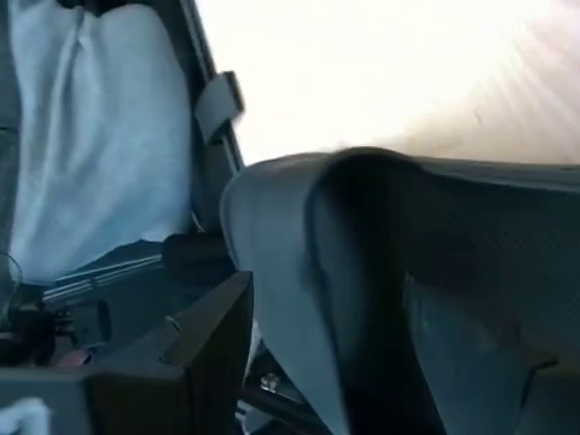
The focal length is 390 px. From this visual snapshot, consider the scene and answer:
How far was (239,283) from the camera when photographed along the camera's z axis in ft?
0.31

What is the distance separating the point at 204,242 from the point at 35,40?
0.36 metres

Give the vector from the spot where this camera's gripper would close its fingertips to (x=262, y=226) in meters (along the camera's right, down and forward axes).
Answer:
(-0.020, -0.016, 0.023)

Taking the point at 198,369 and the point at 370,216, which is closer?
the point at 198,369

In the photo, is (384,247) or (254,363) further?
(254,363)

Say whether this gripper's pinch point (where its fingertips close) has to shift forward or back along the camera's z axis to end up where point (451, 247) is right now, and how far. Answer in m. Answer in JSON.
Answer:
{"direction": "forward", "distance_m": 0.030}

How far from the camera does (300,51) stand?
178 mm

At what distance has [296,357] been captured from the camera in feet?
0.44

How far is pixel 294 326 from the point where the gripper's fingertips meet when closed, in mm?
28

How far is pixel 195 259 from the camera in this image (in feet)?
2.07

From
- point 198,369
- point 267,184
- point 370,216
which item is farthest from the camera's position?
point 370,216

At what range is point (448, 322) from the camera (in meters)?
0.08

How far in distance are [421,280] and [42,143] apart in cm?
56.1

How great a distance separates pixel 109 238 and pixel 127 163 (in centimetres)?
12.8

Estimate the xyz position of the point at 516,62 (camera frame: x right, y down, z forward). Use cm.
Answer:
(6.2, -4.2, 10.5)

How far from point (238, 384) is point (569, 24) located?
11.6cm

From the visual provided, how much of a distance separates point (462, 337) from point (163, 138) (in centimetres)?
56.5

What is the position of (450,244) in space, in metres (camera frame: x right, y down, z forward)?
(0.058, 0.010, 0.139)

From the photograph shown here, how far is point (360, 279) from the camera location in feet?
0.53

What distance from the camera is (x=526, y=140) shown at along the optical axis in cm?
10.8

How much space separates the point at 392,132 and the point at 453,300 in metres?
0.08

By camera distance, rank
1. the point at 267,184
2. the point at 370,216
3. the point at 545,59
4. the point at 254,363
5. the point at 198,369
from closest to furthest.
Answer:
1. the point at 198,369
2. the point at 545,59
3. the point at 267,184
4. the point at 370,216
5. the point at 254,363

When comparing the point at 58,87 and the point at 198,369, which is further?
the point at 58,87

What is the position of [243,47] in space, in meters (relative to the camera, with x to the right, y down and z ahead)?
(-0.026, -0.094, 0.215)

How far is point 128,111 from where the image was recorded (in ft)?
1.80

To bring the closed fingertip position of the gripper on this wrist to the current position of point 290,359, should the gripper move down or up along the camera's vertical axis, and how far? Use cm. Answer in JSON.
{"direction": "down", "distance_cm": 3.2}

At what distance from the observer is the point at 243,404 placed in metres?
0.22
